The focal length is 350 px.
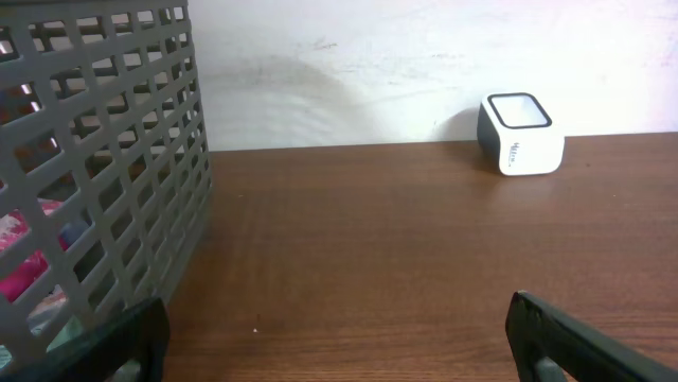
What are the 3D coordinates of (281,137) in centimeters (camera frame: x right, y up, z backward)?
(-10.8, 10.0, -63.0)

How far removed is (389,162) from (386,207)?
0.130 meters

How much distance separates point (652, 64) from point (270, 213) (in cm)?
64.0

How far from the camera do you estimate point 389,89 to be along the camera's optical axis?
1.901ft

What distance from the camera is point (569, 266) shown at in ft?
1.110

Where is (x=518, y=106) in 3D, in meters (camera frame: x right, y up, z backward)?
(0.268, 0.128, -0.514)

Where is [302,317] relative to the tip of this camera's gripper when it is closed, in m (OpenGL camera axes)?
(-0.033, -0.078, -0.209)

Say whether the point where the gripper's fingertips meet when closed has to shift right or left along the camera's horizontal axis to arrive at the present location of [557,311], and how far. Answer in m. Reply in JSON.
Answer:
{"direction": "right", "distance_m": 0.051}

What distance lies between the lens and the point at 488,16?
51.8 cm

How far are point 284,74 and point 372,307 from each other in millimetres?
416

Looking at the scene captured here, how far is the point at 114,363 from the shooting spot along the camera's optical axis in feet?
0.242

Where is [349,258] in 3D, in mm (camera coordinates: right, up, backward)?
(9, -71, -369)

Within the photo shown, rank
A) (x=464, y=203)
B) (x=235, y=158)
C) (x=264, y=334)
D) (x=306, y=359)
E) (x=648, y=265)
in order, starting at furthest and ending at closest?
(x=235, y=158), (x=464, y=203), (x=648, y=265), (x=264, y=334), (x=306, y=359)

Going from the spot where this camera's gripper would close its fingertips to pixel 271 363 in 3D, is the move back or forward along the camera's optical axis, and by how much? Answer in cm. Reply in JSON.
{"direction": "forward", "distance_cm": 17.2}

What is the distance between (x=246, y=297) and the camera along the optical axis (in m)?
0.328

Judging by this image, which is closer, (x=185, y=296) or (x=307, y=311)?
(x=307, y=311)

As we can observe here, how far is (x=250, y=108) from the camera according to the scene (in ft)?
1.983

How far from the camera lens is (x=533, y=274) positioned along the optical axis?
0.333 m

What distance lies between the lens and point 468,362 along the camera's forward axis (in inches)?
10.22

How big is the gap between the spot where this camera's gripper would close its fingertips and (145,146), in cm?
23.3

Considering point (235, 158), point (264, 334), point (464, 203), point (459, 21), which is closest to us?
point (264, 334)

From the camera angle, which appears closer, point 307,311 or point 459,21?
point 307,311

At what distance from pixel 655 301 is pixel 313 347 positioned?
29.8 centimetres

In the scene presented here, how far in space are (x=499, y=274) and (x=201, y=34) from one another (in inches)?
21.36

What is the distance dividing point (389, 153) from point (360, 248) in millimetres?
254

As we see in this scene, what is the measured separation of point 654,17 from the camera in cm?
51.2

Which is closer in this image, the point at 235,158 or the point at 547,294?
the point at 547,294
